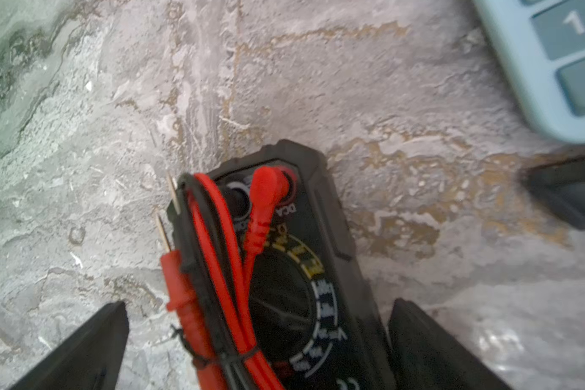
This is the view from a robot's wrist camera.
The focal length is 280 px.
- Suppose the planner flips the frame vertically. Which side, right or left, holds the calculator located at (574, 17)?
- right
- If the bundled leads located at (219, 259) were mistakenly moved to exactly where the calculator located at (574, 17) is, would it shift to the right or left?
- right
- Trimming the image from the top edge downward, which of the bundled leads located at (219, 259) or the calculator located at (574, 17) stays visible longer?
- the bundled leads
